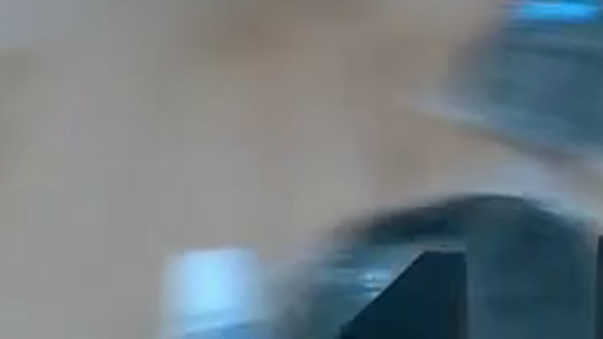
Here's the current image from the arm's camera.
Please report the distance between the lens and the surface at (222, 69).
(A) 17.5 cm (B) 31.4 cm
(B) 31.4 cm
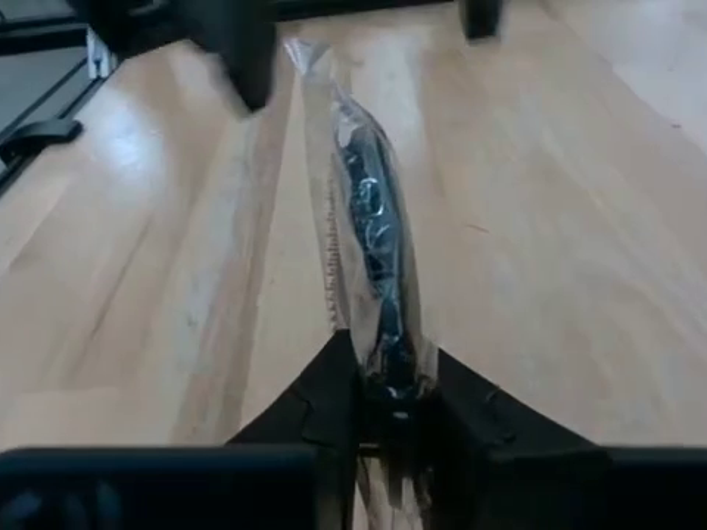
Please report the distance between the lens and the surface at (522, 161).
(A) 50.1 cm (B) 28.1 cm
(B) 28.1 cm
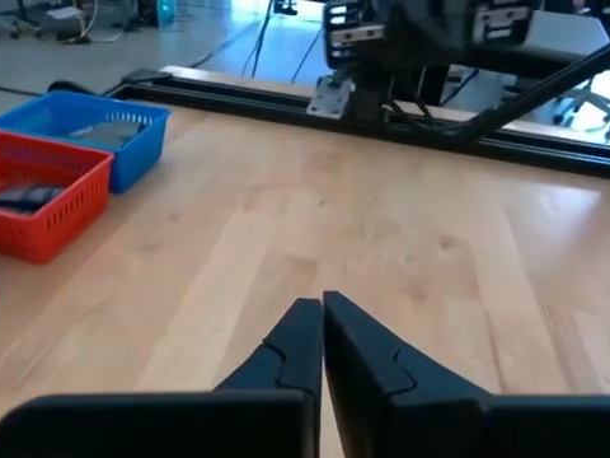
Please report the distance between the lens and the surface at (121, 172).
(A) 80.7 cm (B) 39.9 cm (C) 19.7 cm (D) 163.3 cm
(B) 39.9 cm
